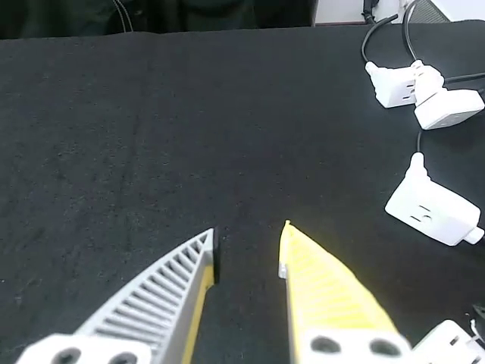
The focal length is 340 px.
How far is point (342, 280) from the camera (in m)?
0.10
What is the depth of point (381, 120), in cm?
30.3
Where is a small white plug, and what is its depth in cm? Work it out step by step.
Position in the image: (392, 83)
Endpoints: (393, 69), (394, 106)
Apparent span = √((394 − 393)² + (106 − 69)²) = 37 px
True span ≈ 3.2 cm
Distance = focal length × true span ÷ apparent span = 340 × 3.2 ÷ 37 = 29.4 cm
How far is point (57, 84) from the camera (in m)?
0.34
